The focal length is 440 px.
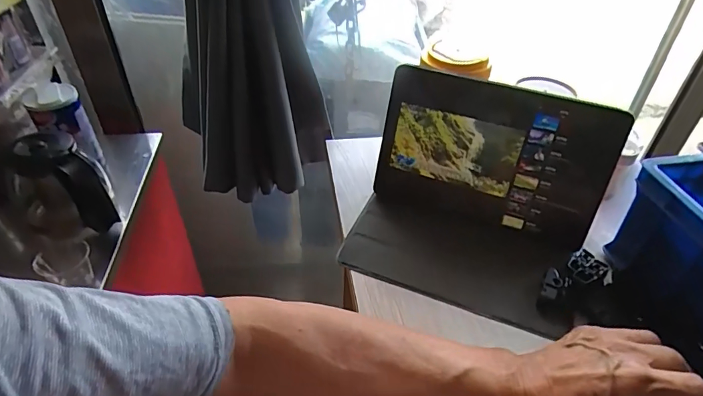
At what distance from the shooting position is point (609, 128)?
1.482 feet

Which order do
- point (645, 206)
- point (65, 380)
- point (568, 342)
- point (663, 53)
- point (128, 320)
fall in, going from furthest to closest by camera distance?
point (663, 53) → point (645, 206) → point (568, 342) → point (128, 320) → point (65, 380)

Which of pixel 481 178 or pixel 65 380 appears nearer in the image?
pixel 65 380

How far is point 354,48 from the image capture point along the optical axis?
3.398ft

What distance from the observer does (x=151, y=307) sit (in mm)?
300

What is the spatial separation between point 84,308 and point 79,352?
30mm

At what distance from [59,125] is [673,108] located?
3.593ft

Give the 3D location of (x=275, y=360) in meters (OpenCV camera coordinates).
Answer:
(-0.056, 0.120, 0.330)

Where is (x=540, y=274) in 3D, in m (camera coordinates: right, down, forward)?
(0.209, 0.085, 0.488)

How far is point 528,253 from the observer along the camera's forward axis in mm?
510

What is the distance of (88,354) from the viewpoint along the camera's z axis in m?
0.250

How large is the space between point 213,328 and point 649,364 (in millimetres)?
317

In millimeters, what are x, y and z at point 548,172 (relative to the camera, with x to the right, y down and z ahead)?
(221, -28, 492)

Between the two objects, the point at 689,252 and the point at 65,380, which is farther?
the point at 689,252

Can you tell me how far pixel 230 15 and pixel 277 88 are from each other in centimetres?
10.4

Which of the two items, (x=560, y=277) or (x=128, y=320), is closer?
(x=128, y=320)

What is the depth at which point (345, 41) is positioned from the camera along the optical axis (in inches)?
41.37

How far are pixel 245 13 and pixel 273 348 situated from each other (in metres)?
0.381

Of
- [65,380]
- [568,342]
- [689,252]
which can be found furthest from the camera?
[689,252]

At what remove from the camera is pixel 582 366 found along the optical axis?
1.092 feet

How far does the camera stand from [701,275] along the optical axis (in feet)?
1.272

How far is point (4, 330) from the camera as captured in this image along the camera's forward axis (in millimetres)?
227

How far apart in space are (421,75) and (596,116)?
0.627 feet
